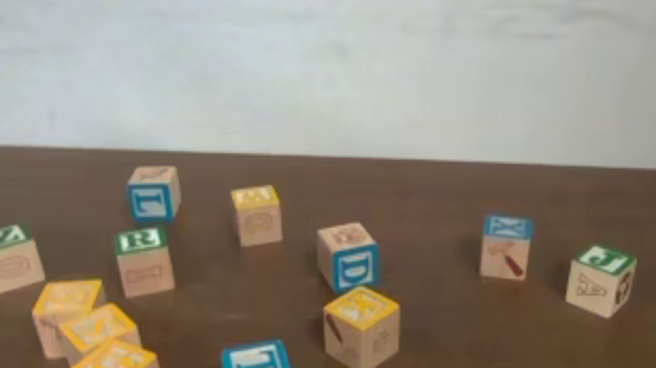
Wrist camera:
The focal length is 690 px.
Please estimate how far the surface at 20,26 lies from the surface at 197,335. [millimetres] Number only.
369
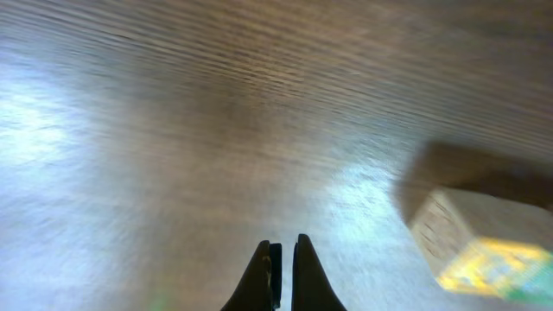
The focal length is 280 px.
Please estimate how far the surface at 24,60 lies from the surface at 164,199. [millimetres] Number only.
64
